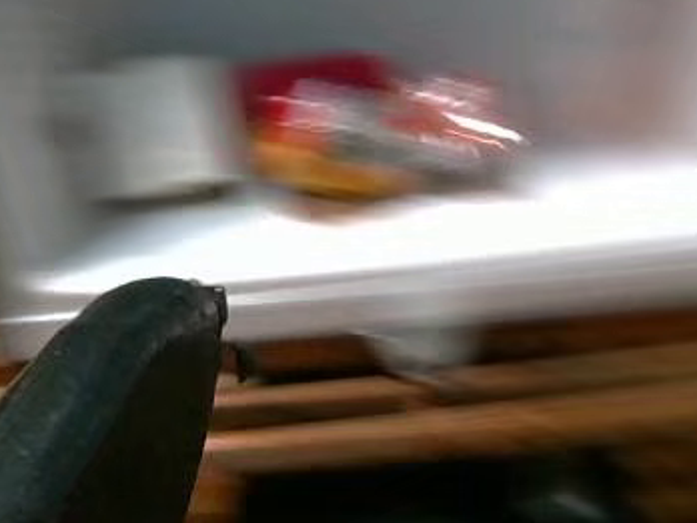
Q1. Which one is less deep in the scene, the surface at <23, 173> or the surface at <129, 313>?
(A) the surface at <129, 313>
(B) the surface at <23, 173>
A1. (A)

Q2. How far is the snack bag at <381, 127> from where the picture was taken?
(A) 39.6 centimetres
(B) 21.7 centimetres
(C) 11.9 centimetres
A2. (A)

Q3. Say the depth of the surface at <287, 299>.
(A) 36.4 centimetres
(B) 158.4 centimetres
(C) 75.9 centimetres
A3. (A)

